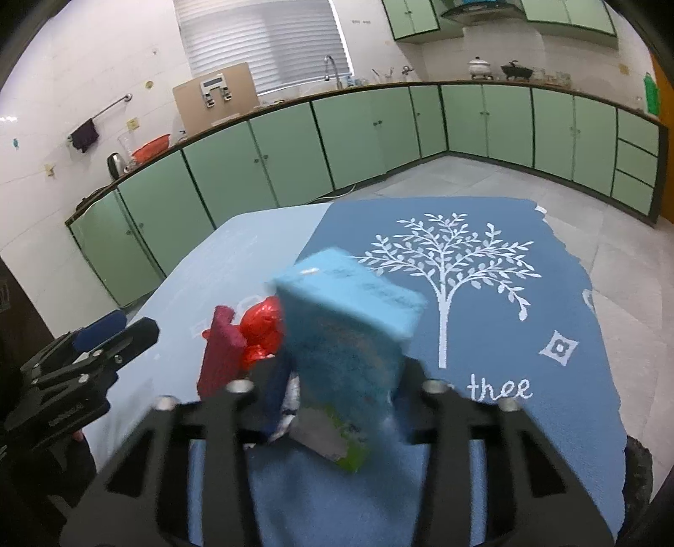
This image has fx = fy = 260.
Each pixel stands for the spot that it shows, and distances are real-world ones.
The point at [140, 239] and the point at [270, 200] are 34.9 inches apart.
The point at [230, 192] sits 56.8 inches from the camera.
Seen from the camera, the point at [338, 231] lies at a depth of 13.8 inches.
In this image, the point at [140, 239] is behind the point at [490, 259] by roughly 37.4 inches.
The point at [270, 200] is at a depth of 63.4 inches.
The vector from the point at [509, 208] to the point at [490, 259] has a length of 5.4 inches.
